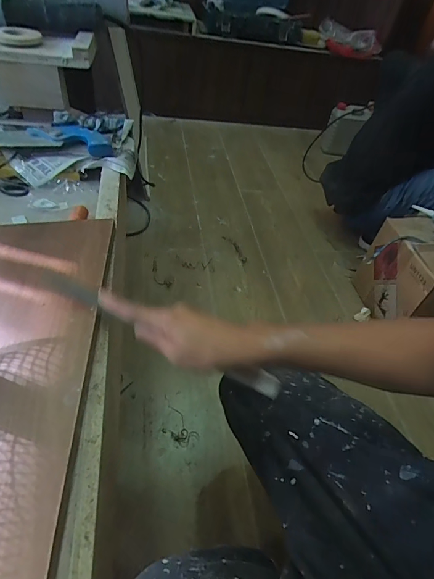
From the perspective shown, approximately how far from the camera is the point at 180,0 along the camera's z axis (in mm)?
1480

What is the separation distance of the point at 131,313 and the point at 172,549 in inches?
18.33

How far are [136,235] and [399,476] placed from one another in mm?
967

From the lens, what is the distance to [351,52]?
1512 mm

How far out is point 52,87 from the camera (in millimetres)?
698

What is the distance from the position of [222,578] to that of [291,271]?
102.4 cm

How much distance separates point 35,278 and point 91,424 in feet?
0.689

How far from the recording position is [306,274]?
1.187 metres

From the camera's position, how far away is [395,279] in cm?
95.7

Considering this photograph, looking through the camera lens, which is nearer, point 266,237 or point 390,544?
point 390,544

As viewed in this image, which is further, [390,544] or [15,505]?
[390,544]

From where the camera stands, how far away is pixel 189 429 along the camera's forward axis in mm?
760

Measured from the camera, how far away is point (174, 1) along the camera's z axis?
150.2 centimetres

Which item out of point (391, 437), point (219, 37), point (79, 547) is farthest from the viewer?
point (219, 37)

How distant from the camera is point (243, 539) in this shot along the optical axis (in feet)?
2.130

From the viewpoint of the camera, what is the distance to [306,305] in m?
1.051

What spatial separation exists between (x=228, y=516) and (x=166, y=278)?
0.632 metres

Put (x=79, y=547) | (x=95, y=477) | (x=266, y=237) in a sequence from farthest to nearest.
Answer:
(x=266, y=237) → (x=95, y=477) → (x=79, y=547)

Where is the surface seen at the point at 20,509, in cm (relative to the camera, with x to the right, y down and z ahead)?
(-15.6, 17.5, 27.9)

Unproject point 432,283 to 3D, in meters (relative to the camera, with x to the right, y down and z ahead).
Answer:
(0.508, -0.015, 0.828)

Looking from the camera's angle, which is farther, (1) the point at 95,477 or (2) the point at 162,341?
(2) the point at 162,341

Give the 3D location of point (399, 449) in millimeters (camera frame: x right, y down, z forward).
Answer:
(225, 197, 432)

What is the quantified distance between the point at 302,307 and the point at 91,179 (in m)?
0.671
